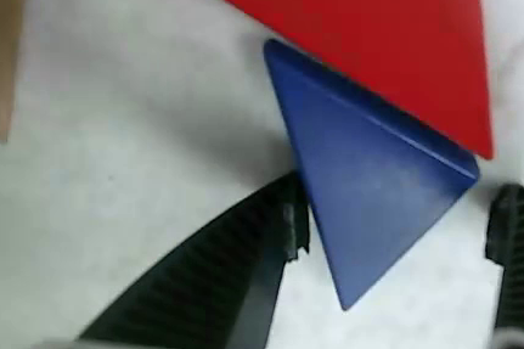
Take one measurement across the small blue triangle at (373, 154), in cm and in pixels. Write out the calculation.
True size ≈ 3.2 cm
Opposite edges: (301, 177), (438, 134)
Apparent size = √((438 - 301)² + (177 - 134)²) = 144 px
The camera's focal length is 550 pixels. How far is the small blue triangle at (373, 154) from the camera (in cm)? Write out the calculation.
Distance = focal length · true size / apparent size = 550 · 3.2 / 144 = 12.2 cm
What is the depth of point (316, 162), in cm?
12.2
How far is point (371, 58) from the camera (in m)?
0.111
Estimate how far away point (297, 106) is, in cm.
11.6
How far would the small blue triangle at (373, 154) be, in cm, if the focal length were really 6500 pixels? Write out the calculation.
Distance = focal length · true size / apparent size = 6500 · 3.2 / 144 = 144.4 cm
